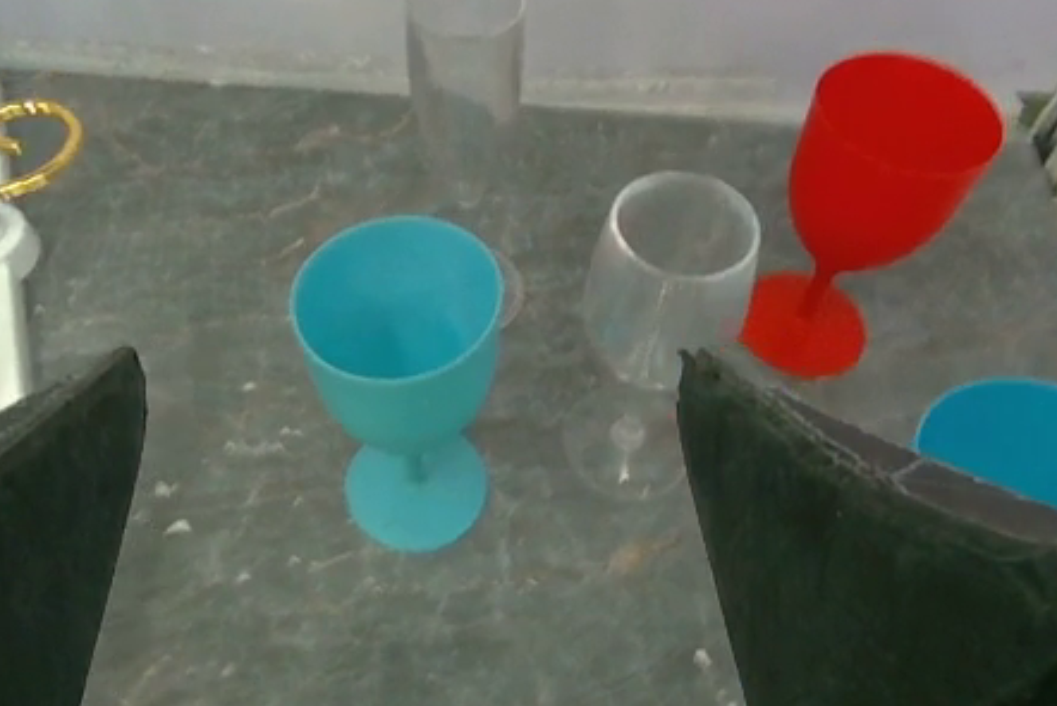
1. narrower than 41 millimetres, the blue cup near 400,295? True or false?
false
